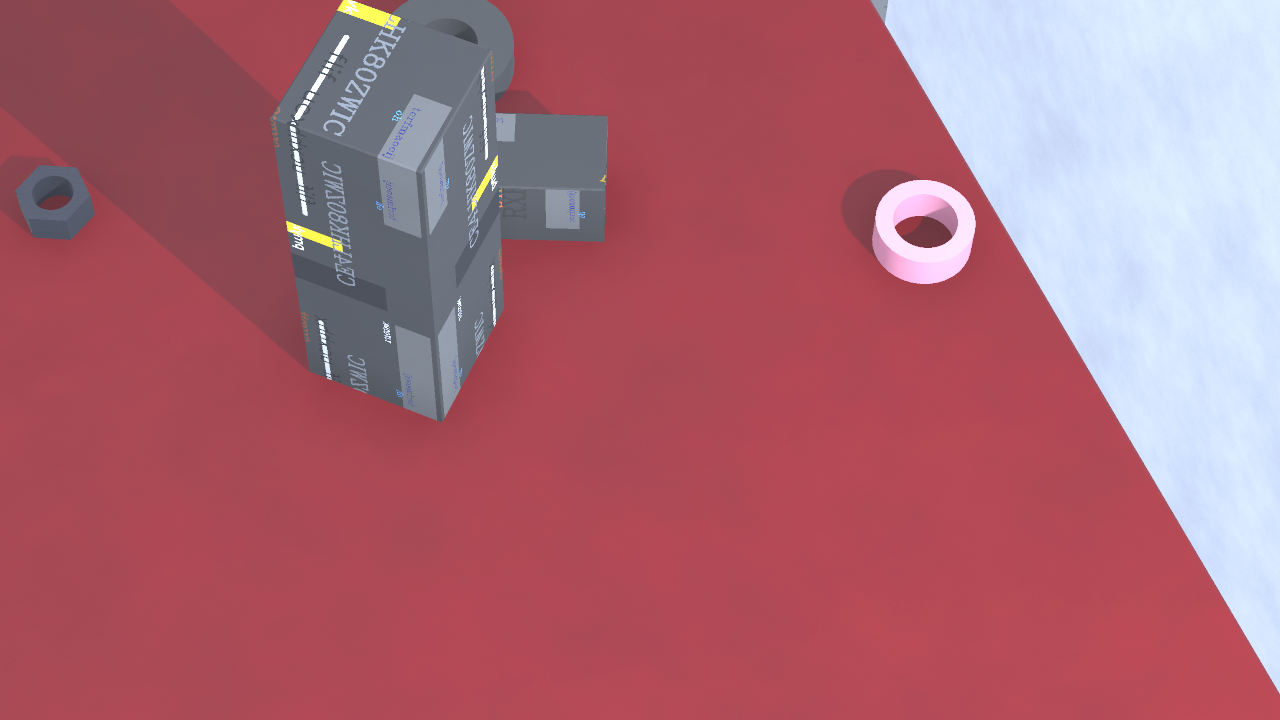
> Distance, the nut near (47,188) to the box near (552,176) in m?
0.25 m
> Estimate how far from the lens the box near (552,176) is. Give it in m.
1.38 m
> how far the spot at pixel (275,138) from the spot at pixel (481,254)
Give it in m.
0.14 m
